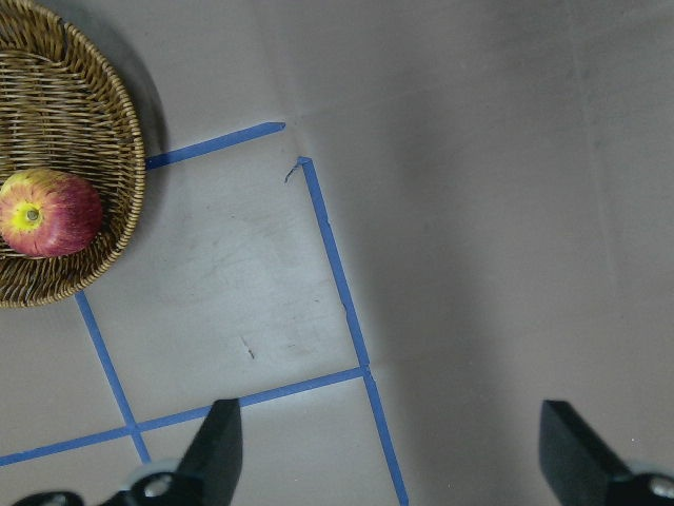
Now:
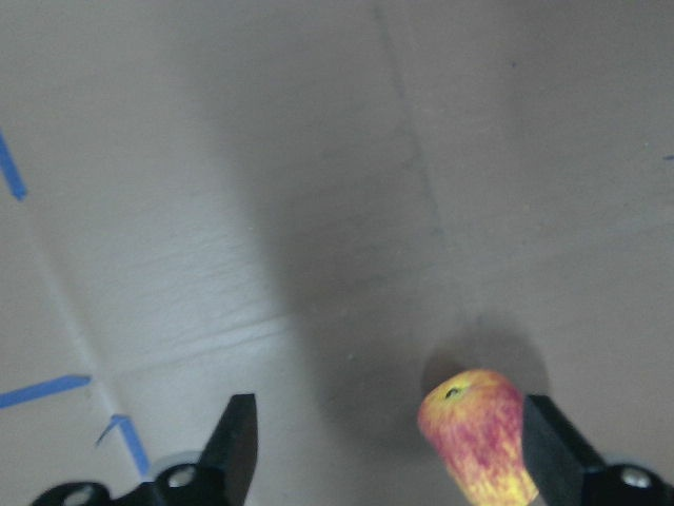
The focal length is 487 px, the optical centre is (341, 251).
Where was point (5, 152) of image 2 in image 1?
out of view
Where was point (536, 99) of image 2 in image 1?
out of view
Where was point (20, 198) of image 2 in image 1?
out of view
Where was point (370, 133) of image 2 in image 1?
out of view
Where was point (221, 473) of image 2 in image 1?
on the gripper
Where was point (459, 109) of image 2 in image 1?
out of view
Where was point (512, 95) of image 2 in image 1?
out of view
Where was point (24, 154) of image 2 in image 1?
out of view
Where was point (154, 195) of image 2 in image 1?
out of view
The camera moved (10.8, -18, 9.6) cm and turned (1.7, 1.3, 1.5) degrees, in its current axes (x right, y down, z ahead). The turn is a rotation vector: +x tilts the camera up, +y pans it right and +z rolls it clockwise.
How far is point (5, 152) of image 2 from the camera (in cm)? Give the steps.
Same point in image 1: out of view, so can't triangulate
Depth ≈ 29.5 cm
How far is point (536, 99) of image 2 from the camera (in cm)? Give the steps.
Same point in image 1: out of view, so can't triangulate
Depth ≈ 28.6 cm
